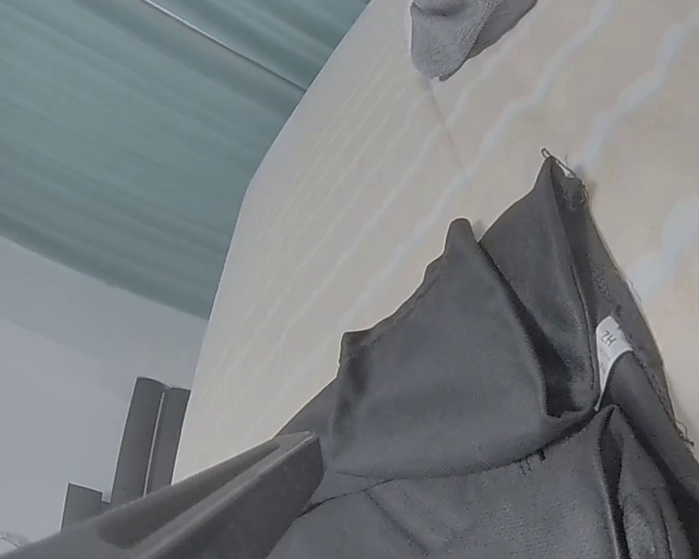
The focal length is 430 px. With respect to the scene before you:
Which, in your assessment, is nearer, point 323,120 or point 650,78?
point 650,78

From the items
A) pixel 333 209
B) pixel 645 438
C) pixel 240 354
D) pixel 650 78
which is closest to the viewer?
pixel 645 438

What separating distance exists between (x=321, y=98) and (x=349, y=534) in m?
0.95

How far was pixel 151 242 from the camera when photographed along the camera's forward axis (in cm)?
248.8

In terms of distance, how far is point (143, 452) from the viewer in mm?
2167

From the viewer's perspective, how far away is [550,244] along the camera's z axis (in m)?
0.17

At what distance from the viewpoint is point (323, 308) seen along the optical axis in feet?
1.42

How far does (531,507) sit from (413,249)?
0.20 m

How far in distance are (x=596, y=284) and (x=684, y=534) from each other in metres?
0.10

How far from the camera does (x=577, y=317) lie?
147 mm

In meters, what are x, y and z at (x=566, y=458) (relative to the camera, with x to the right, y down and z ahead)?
(0.070, 0.064, 0.132)

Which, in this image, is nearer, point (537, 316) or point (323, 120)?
point (537, 316)

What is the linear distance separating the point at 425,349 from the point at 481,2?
259 millimetres

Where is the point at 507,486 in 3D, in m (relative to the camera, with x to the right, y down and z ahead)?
(0.056, 0.082, 0.155)

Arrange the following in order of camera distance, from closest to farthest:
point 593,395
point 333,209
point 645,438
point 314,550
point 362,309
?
point 645,438 < point 593,395 < point 314,550 < point 362,309 < point 333,209

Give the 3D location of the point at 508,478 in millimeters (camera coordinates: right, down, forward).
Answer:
(57, 80, 157)

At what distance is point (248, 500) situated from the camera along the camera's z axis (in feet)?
0.26

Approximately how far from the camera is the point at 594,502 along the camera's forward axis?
0.12 meters

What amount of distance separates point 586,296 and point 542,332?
24 mm

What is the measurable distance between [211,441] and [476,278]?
2.148ft

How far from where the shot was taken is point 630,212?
15.0 centimetres

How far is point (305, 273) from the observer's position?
531 mm

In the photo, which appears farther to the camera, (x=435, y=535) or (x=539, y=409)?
(x=435, y=535)
